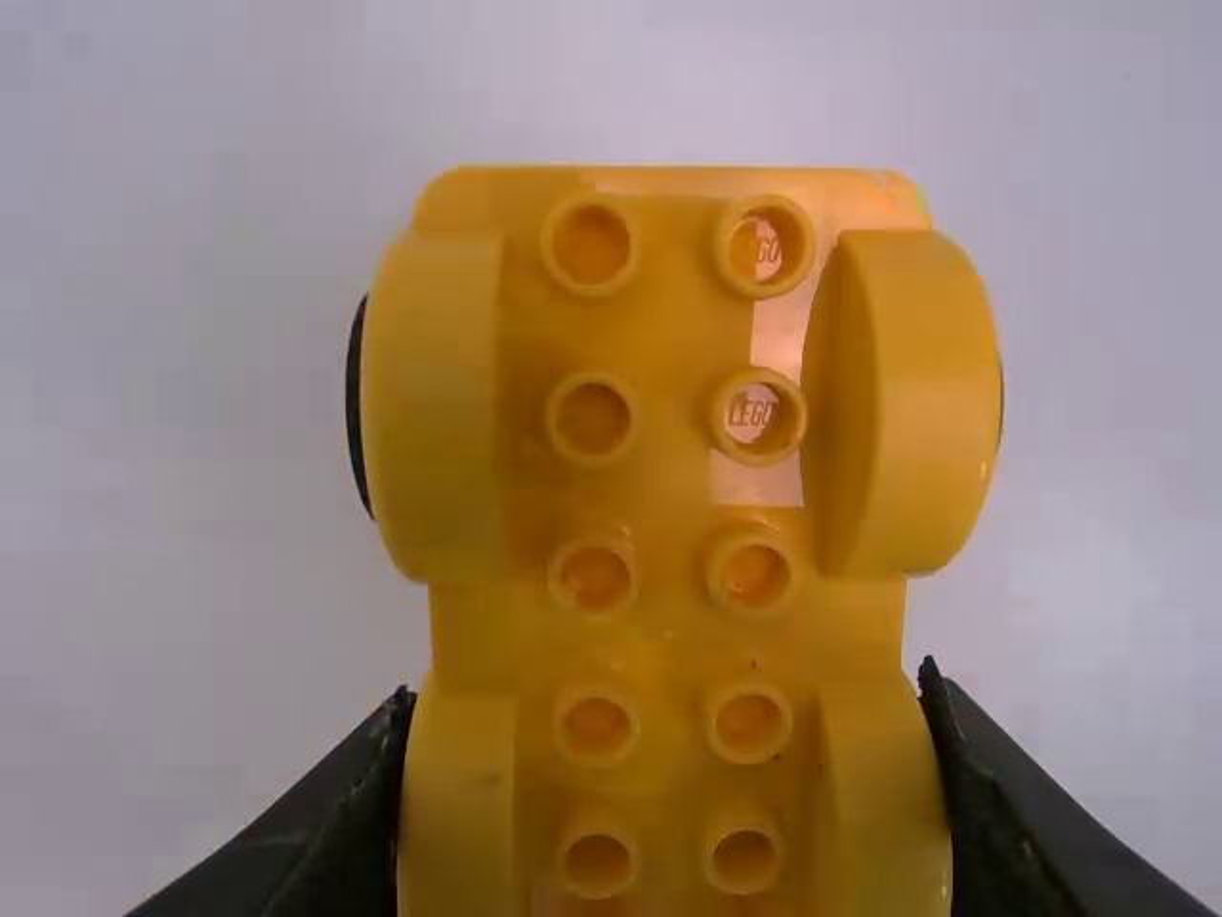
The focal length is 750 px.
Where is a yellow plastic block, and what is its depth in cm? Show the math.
Location: (680, 409)
Edge pixels: (386, 541), (963, 541)
Apparent size = 963 − 386 = 577 px
True size ≈ 5.5 cm
Distance = focal length × true size ÷ apparent size = 750 × 5.5 ÷ 577 = 7.1 cm
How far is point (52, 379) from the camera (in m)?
0.157
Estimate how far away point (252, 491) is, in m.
0.167
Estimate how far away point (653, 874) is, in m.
0.083
